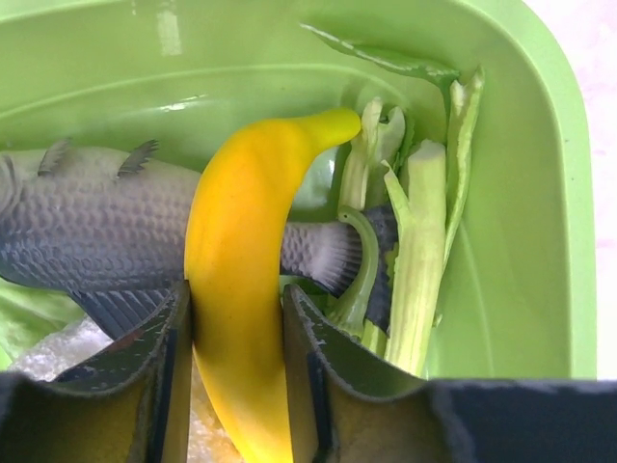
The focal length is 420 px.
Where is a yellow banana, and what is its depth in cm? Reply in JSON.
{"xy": [257, 168], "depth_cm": 13.6}
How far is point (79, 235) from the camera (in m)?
0.16
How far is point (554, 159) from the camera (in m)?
0.12
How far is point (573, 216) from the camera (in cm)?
11.8
